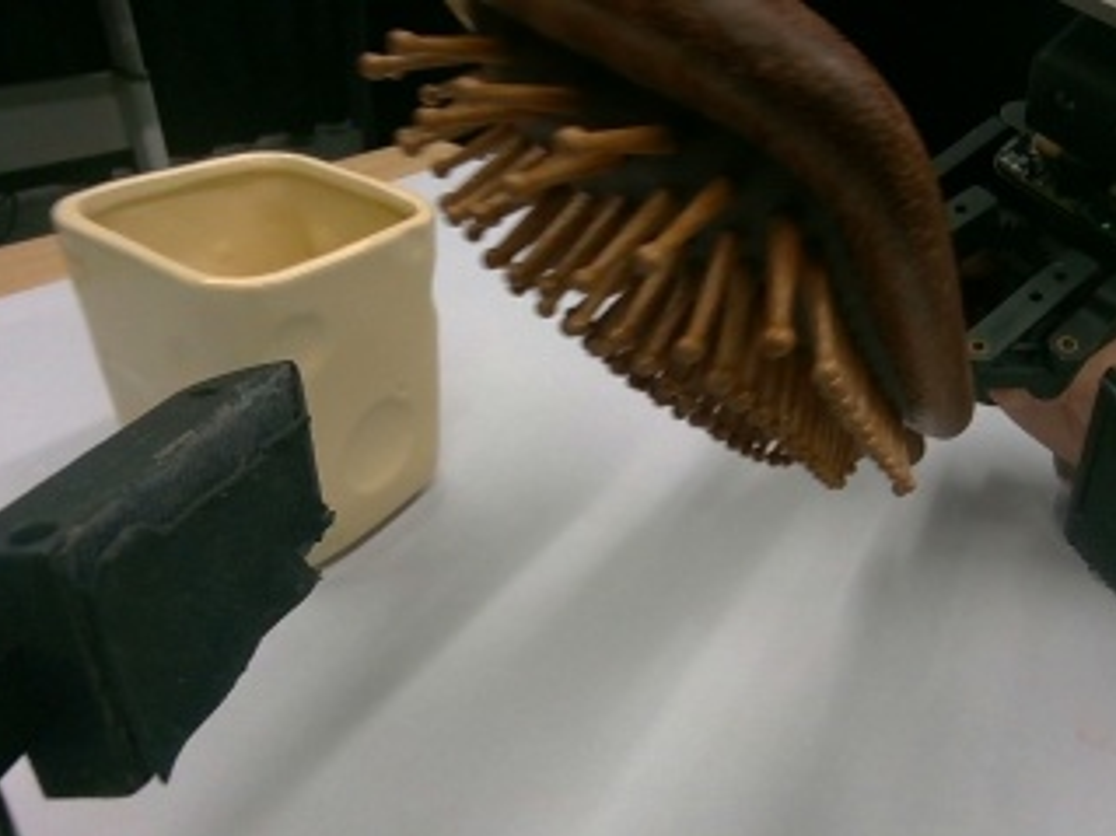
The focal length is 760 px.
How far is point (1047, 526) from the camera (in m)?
0.319
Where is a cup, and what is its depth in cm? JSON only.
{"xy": [250, 257], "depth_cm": 26.1}
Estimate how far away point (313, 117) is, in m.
2.145
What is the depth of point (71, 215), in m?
0.199
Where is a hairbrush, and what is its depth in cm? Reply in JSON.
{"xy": [736, 313], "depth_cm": 10.0}
